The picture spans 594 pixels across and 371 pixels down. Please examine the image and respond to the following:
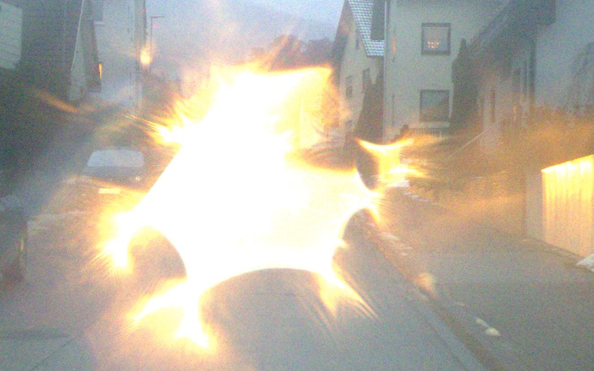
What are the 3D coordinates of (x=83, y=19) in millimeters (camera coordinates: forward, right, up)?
(66137, -8521, 6565)

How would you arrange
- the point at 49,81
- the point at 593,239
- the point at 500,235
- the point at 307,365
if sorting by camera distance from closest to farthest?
the point at 307,365, the point at 593,239, the point at 500,235, the point at 49,81

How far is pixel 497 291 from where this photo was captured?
16.8 m

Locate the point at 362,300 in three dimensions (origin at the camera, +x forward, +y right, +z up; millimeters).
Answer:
(16840, 666, -1163)

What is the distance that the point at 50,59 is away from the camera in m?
52.9

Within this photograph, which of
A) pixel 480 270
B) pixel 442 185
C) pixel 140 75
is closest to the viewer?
pixel 480 270

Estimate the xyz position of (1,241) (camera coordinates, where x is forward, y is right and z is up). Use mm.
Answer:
(16062, -2860, -540)

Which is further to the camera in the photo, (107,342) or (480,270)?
(480,270)

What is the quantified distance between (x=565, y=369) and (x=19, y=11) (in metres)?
45.4

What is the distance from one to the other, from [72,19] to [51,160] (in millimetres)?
14912

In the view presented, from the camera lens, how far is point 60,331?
14.4 m

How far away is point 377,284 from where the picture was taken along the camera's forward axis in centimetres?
1863

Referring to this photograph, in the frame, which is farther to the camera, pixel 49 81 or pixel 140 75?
pixel 140 75

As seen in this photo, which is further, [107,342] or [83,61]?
[83,61]

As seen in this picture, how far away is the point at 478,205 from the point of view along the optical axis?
33975mm

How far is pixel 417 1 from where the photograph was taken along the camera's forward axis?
68.7 metres

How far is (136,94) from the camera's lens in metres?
77.6

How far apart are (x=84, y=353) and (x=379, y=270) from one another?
9377mm

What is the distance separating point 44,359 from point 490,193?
69.4 feet

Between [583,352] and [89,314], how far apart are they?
5.43m

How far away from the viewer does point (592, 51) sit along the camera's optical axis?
37.4 m

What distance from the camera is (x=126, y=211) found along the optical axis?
39.2 metres

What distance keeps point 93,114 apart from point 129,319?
1926 inches
